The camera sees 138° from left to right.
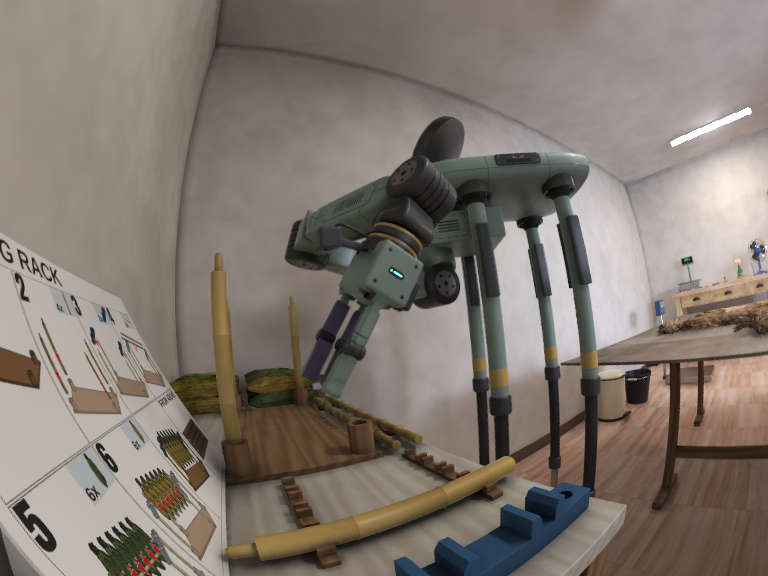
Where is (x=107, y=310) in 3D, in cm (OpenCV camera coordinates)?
(-34.5, 2.8, 29.1)

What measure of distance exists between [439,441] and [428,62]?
7.278 ft

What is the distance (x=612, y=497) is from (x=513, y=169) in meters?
1.487

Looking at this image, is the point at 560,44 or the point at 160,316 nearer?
the point at 160,316

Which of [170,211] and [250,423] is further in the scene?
[170,211]

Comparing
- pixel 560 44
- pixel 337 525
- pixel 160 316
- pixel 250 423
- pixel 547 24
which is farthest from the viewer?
pixel 560 44

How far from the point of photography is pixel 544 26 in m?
1.278

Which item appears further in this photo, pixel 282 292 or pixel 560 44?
pixel 560 44

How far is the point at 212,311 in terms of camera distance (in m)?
0.375

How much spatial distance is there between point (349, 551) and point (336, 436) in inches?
12.63

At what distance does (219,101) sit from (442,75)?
4.671ft

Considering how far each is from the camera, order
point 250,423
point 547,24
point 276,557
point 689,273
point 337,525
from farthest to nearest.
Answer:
point 689,273
point 547,24
point 250,423
point 337,525
point 276,557

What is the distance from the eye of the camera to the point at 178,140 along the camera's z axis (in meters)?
0.913

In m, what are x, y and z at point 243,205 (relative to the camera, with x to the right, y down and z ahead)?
(-0.595, -0.349, 1.229)

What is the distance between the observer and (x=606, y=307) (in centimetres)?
250.2

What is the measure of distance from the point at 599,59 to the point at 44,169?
8.866 feet

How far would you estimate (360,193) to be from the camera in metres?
0.453

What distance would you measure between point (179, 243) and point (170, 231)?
14.3 centimetres

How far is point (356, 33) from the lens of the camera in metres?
1.389

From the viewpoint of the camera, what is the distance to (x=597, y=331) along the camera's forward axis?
2.344 metres

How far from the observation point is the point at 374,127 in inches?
63.54

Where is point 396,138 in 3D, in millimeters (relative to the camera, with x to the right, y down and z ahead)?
(71, -847, 1668)

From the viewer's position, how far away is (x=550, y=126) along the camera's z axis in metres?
2.364
